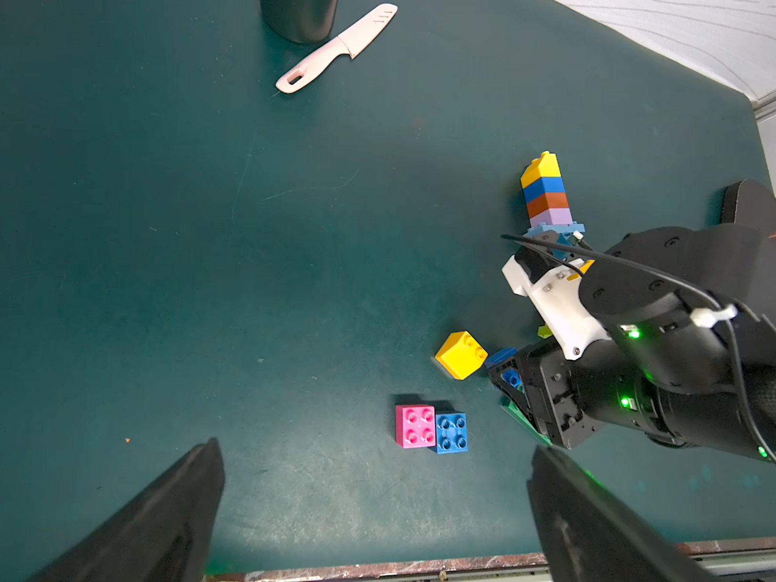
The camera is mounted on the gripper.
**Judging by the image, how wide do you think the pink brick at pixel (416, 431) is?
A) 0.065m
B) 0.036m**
B

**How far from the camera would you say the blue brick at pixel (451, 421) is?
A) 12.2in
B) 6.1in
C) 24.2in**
A

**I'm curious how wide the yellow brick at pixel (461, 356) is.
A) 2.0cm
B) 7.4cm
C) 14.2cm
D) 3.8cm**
D

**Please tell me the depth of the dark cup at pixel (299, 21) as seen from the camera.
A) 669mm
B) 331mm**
B

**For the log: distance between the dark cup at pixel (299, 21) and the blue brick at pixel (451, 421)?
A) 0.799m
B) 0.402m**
B

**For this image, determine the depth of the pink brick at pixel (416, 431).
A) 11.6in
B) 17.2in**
A

